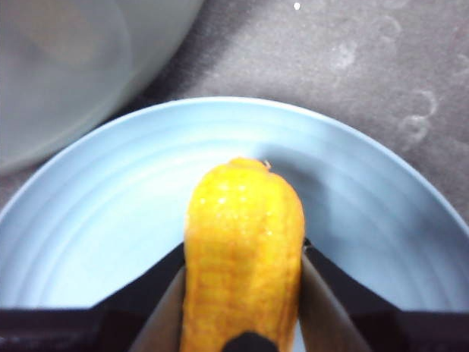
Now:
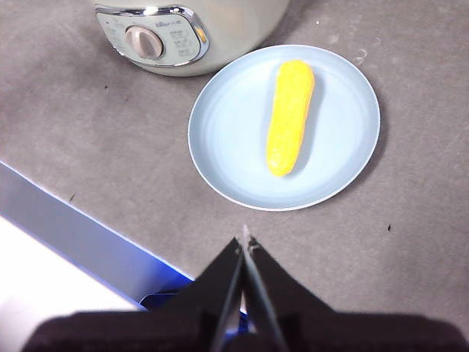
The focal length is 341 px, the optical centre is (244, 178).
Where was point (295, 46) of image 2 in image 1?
[245, 101]
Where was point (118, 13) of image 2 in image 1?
out of view
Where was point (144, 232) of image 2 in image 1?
out of view
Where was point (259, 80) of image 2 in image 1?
[157, 188]
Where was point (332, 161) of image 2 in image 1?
out of view
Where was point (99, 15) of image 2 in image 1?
out of view
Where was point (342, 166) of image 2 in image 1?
out of view
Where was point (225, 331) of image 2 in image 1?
on the gripper
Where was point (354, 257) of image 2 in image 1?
out of view
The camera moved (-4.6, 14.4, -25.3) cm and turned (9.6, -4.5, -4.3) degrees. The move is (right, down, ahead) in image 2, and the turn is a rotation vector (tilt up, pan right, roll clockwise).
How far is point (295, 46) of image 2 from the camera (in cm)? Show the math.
In image 1: (245, 101)
Lens distortion: small
Without the rotation = (245, 101) rotated by (-9.6, 4.5, 4.3) degrees = (275, 160)
Parallax in y = 160 − 46 = 114 px
Pixels from centre = 160 − 178 = -18 px
Depth = (focal length × move down − pixels from centre × move ahead) / parallax = (341 × 14.4 − (-18) × (-25.3)) / 114 = (4910.4 − 455.4) / 114 = 4455 / 114 = 39.1 cm
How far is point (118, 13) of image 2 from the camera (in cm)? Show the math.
In image 1: out of view, so can't triangulate
Estimated depth ≈ 34.4 cm
